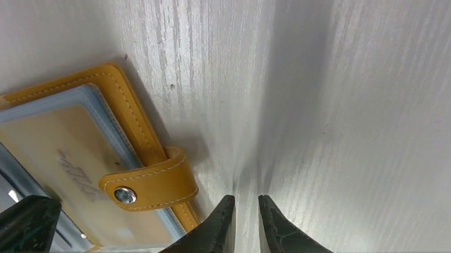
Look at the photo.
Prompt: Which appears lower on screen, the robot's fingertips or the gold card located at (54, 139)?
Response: The robot's fingertips.

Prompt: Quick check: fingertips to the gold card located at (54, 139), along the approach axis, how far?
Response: 1.4 cm.

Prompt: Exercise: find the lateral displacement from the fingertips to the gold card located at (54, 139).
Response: 8.7 cm to the left.

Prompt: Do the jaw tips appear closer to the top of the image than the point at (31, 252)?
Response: Yes.

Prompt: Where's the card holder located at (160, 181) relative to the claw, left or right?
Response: Left.

